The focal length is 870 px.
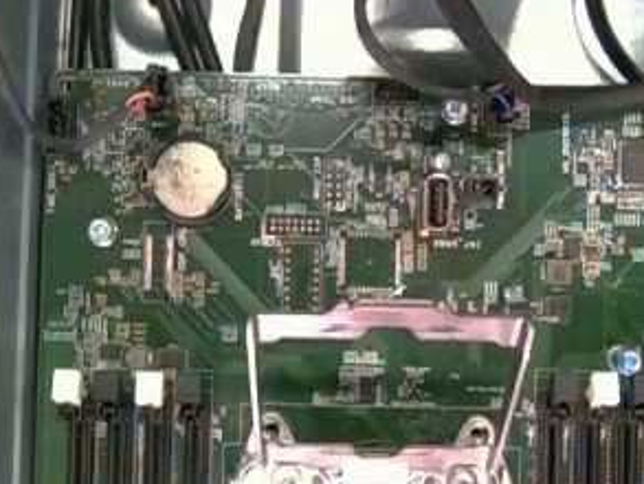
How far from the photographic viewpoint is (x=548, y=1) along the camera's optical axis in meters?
0.253

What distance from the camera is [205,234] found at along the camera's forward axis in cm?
23.6

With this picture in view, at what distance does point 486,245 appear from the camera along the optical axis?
0.235m

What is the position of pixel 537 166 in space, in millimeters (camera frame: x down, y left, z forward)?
(-21, -59, 237)

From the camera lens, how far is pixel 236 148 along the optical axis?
238mm

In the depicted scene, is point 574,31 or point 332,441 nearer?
point 332,441

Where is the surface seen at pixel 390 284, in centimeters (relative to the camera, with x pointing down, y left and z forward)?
(1.2, -1.9, 23.5)

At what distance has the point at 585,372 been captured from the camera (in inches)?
8.79

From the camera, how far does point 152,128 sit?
0.239 metres

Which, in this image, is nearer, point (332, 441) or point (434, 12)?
point (332, 441)

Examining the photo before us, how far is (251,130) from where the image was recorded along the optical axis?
0.238m

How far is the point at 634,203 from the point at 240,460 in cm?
12.7

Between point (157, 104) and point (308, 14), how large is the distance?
57mm

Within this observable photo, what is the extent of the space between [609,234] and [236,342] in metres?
0.106

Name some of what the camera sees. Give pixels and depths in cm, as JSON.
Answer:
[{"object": "motherboard", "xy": [574, 229], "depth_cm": 23.6}]

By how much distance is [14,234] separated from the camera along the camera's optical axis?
22.5 centimetres

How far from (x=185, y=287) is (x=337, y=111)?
63 mm
